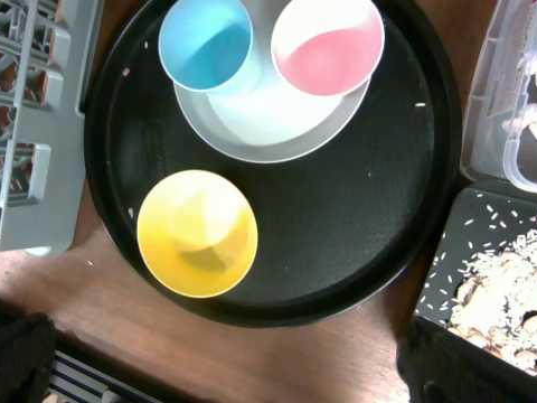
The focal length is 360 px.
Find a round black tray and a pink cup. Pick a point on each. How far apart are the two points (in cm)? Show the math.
Round black tray: at (348, 202), depth: about 34.7 cm
Pink cup: at (329, 31), depth: about 31.8 cm
Offset across the image: about 15.2 cm
Depth offset = 34.7 - 31.8 = 2.9 cm
Straight-line distance = sqrt(offset across the image^2 + depth offset^2) = sqrt(15.2^2 + 2.9^2) = 15.5 cm
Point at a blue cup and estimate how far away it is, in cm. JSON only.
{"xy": [209, 54], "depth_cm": 34.4}
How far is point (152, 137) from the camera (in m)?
0.40
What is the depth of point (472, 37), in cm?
30.8
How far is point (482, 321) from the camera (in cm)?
32.0
